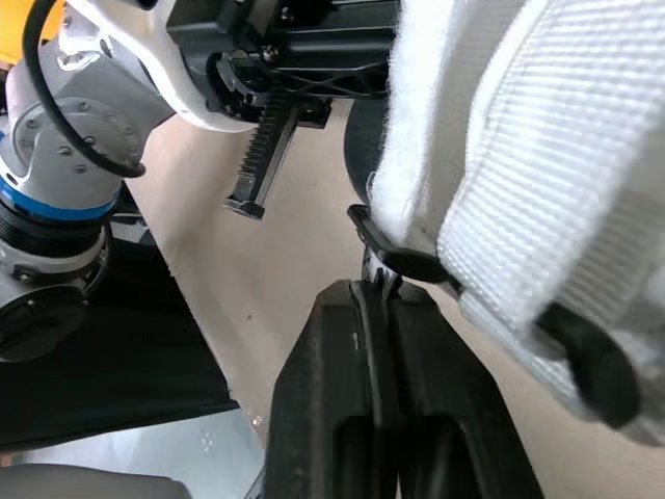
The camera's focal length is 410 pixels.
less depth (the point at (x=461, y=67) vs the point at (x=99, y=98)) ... point at (x=461, y=67)
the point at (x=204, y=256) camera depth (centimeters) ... 26
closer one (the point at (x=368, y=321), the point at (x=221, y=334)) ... point at (x=368, y=321)
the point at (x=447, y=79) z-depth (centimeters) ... 6
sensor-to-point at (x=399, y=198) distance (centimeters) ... 7
